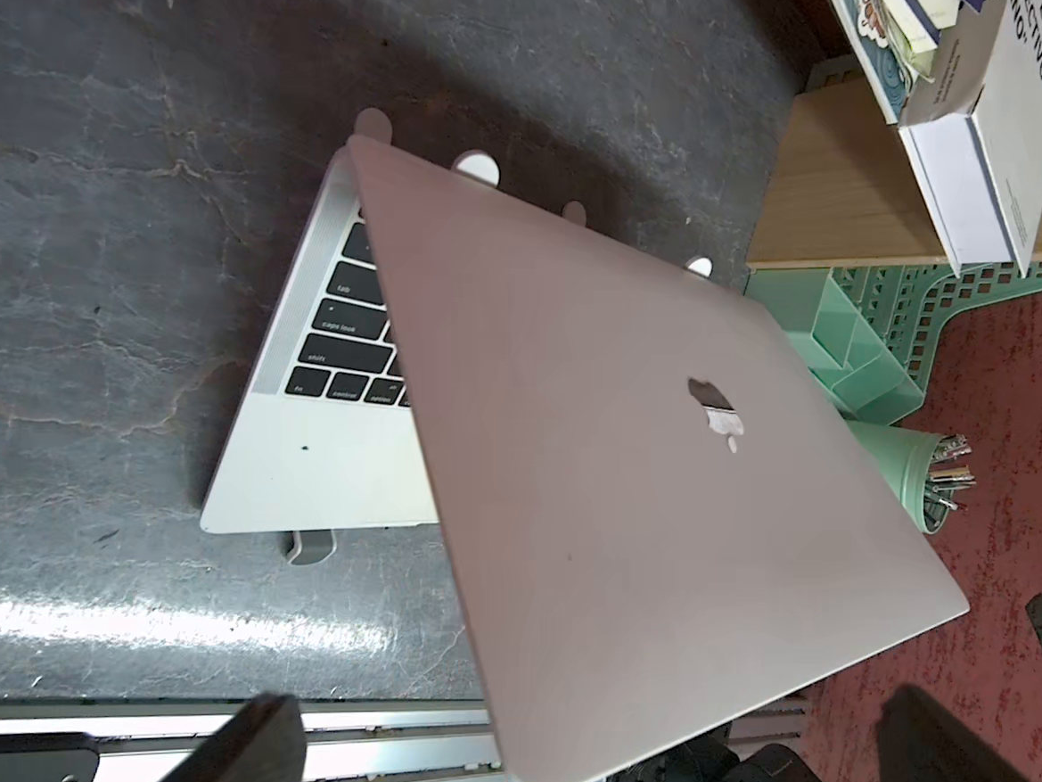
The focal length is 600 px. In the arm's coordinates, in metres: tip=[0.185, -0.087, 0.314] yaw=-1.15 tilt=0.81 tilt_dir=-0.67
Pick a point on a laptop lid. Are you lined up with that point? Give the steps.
Laptop lid: pixel (692, 554)
Going straight down, the gripper lands at: (191, 424)
Error right in the picture ≈ 0.090 m
Error up in the picture ≈ -0.015 m
Picture right, in the arm's axes = (cos(yaw), sin(yaw)) = (cos(-1.15), sin(-1.15)) = (0.408, -0.913)
Picture up, in the arm's axes = (-sin(yaw), cos(yaw)) = (0.913, 0.408)
Move = error right · picture right + error up · picture up = 0.090 · (0.408, -0.913) + (-0.015) · (0.913, 0.408) = (0.023, -0.088) m
Target = tip + move = (0.185, -0.087) + (0.023, -0.088) = (0.208, -0.175) m
Length of the move = √(0.023² + (-0.088)²) = 0.091 m
Lined up (within 0.02 m)? 0.091 ≥ 0.02, so no
